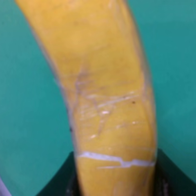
Prompt: Next: the spot at pixel (x=184, y=88) or the spot at pixel (x=0, y=135), which is closer to the camera?
Response: the spot at pixel (x=184, y=88)

Prompt: How far is the spot at pixel (x=154, y=56) from where the picture was taken? Roughly is fine.
Response: about 10 inches

Prompt: Find the depth of the spot at pixel (x=194, y=47). Roughly is fine.
Response: about 9 inches

Prompt: From the camera, how far is the spot at pixel (x=67, y=104)? Roughly is fine.
Response: about 11 inches

Prompt: Does the spot at pixel (x=178, y=157) sit beyond the 6.5 inches mark from the camera? (Y/N)
Response: Y

Prompt: Could you estimate how far the spot at pixel (x=160, y=65) is from the camera? Roughly is fine.
Response: about 10 inches

Prompt: How far from the spot at pixel (x=178, y=157) is the spot at pixel (x=67, y=104)? Roughly is fine.
Response: about 5 inches

